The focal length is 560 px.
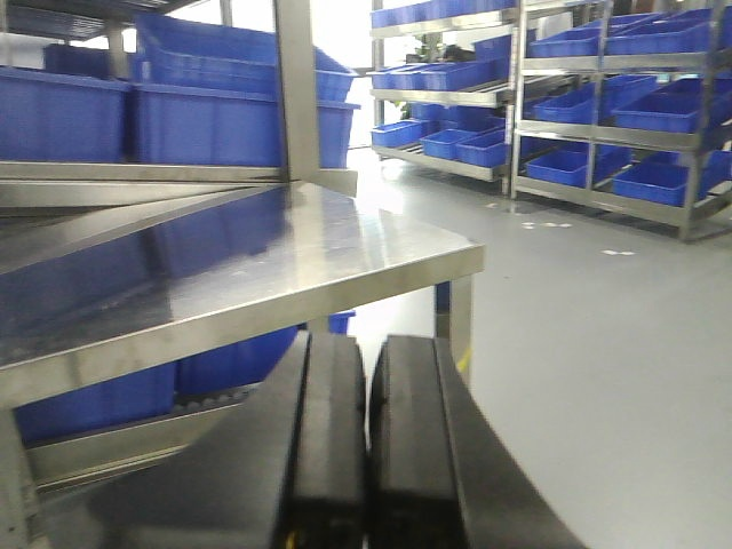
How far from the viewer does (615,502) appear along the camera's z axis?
4.139 feet

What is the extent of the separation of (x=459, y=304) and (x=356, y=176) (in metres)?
0.61

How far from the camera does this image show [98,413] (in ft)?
3.11

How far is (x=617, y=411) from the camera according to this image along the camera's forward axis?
1567 millimetres

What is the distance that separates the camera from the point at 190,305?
50.6cm

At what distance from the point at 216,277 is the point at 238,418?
1.675ft

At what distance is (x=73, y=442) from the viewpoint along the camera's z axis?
0.92 metres

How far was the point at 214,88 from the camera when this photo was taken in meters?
1.14

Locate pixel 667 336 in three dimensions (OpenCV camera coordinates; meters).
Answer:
(1.090, 0.297, 1.956)

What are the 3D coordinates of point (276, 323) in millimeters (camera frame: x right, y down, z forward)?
(-70, 68, 528)

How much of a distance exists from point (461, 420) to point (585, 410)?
167.3cm

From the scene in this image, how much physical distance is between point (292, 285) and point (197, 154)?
67.2cm

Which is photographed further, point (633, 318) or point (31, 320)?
point (633, 318)

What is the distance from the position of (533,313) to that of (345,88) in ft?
4.22

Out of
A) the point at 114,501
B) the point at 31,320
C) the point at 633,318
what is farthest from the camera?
the point at 633,318

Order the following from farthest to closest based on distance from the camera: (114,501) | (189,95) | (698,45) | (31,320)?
(698,45)
(189,95)
(31,320)
(114,501)

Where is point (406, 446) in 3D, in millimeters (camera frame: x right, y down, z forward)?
(8, 29, 83)

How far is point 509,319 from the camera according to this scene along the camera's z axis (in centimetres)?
212.9

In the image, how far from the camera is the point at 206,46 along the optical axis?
124.6 centimetres

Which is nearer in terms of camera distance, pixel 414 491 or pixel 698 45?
pixel 414 491

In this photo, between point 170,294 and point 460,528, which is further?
point 170,294

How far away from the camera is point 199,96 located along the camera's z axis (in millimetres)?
1121

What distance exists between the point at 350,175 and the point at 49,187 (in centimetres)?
58.8
